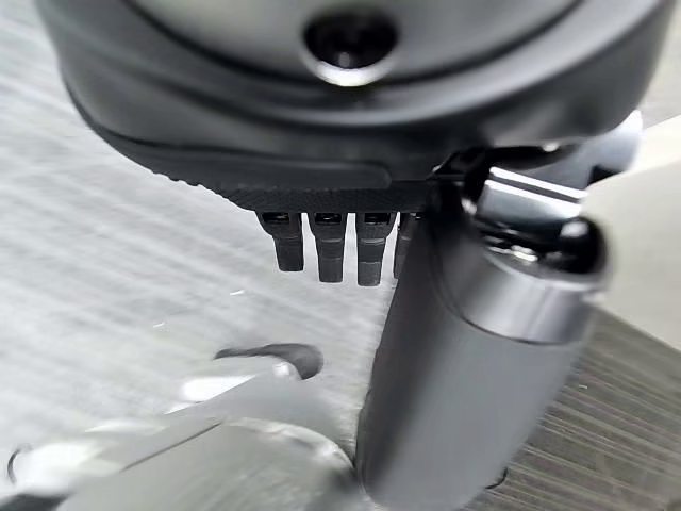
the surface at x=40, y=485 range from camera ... 13.6 cm.
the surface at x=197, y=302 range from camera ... 56.0 cm.
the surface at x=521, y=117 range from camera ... 4.8 cm.
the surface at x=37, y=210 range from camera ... 50.0 cm.
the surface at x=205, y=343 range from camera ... 56.8 cm.
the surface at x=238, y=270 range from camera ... 57.1 cm.
